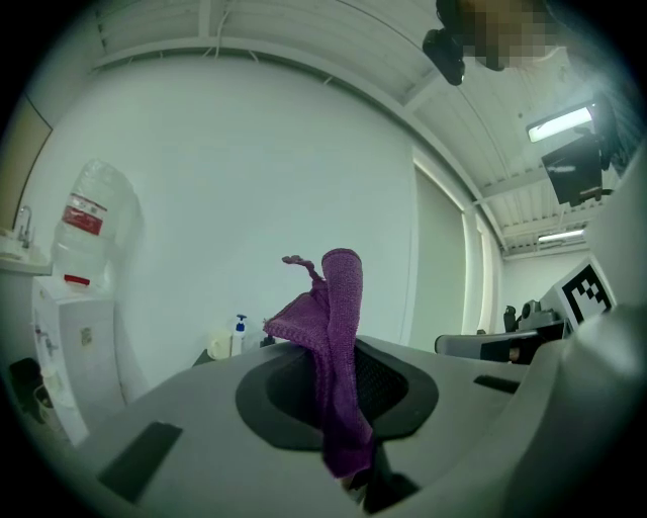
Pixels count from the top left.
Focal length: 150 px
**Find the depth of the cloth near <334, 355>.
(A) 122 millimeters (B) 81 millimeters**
B

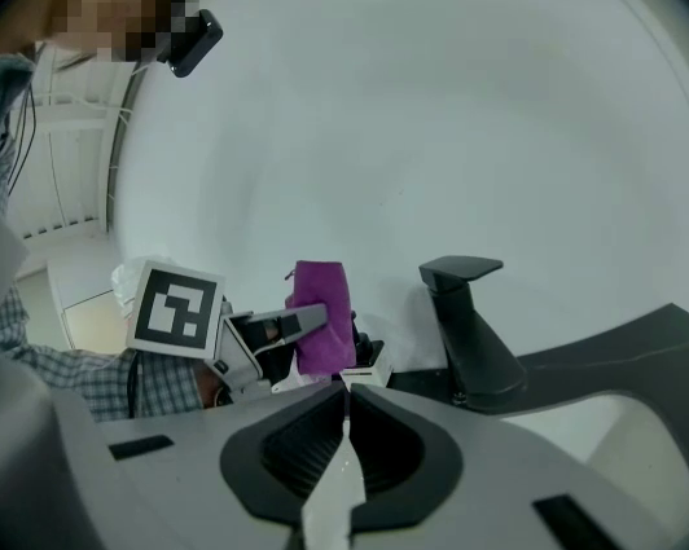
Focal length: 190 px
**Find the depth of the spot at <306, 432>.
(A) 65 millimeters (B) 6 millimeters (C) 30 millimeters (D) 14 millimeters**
A

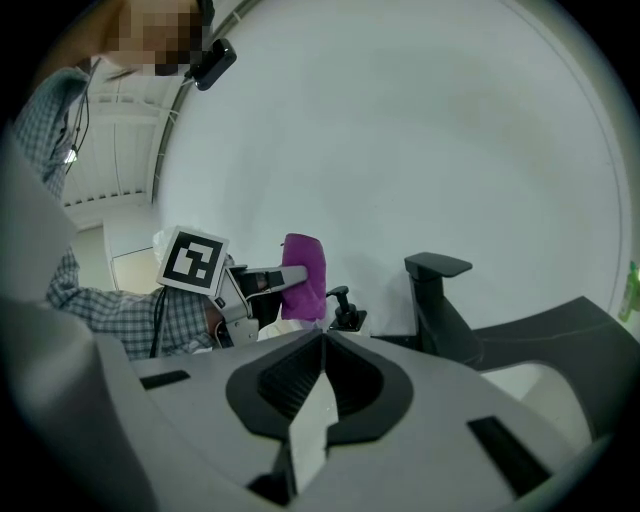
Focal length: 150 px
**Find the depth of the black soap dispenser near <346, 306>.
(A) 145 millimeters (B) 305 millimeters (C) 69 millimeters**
B

